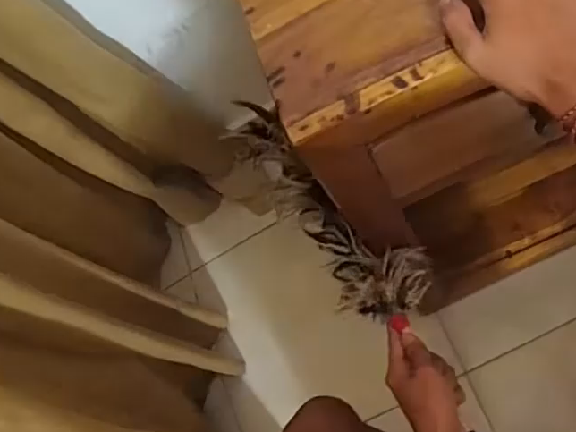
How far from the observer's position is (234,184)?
1075 millimetres

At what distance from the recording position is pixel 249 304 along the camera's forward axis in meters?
0.978

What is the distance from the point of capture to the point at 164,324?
0.806 m

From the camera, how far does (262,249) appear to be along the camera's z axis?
1.021 meters

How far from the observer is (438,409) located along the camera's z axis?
47.3 centimetres

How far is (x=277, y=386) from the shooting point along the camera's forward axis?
2.956ft
